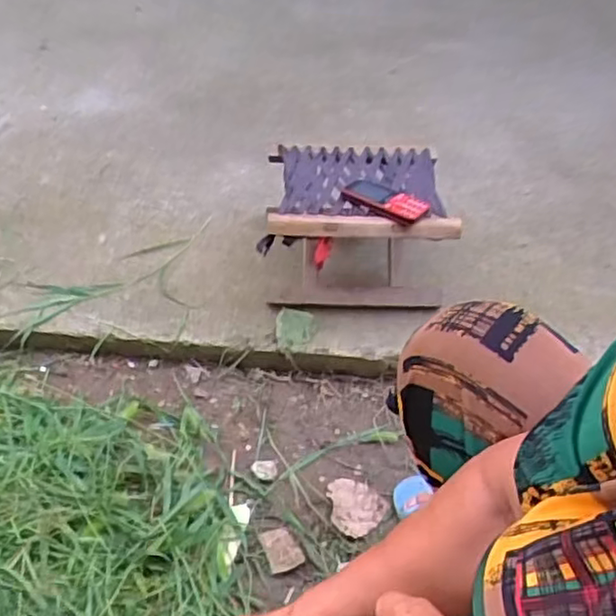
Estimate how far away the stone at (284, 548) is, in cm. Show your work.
Edges: (274, 528), (290, 571)
True size ≈ 5.6 cm
Apparent size = sqrt((290 - 274)^2 + (571 - 528)^2) = 46 px
Focal length ≈ 640 px
Depth = focal length * true size / apparent size = 640 * 5.6 / 46 = 77.9 cm
